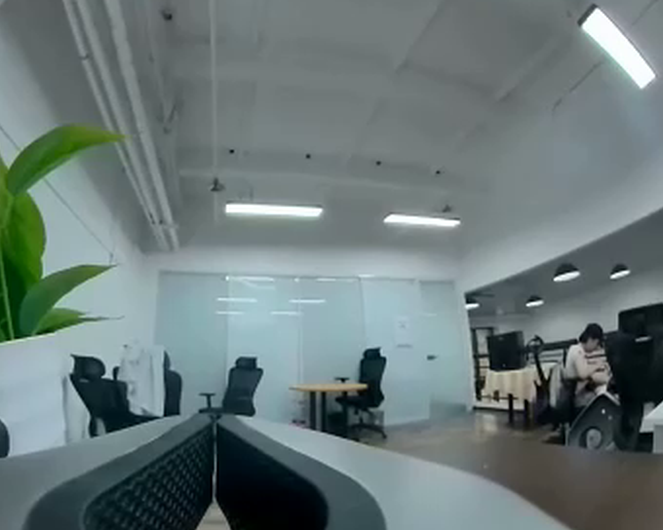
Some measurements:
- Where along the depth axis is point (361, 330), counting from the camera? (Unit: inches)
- 186.6 inches
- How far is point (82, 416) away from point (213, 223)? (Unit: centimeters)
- 340.7 centimeters
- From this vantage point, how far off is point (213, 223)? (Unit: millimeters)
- 4406 millimeters
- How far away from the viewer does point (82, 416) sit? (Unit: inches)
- 64.0 inches
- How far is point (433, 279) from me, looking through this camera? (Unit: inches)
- 217.8 inches
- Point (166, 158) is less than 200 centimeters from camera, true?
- no
